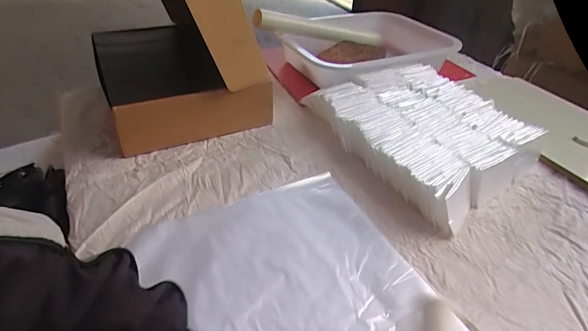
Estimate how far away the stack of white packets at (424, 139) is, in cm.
66.1
